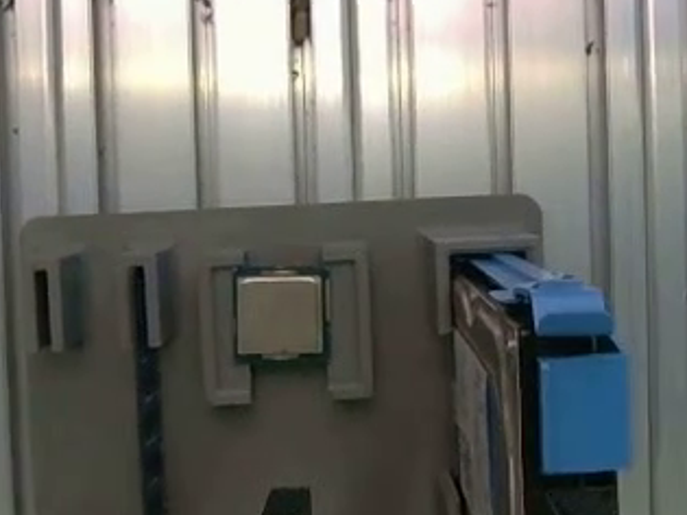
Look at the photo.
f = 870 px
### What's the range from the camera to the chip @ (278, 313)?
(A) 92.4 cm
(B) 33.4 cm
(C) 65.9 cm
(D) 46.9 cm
B

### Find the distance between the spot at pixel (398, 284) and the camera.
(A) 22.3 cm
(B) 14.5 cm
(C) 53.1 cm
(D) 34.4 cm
D

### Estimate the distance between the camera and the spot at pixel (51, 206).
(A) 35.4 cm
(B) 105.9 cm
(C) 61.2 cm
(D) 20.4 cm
A

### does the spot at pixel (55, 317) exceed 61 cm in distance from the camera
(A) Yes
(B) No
B

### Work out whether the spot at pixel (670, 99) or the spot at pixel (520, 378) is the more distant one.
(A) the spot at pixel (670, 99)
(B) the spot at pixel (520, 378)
A

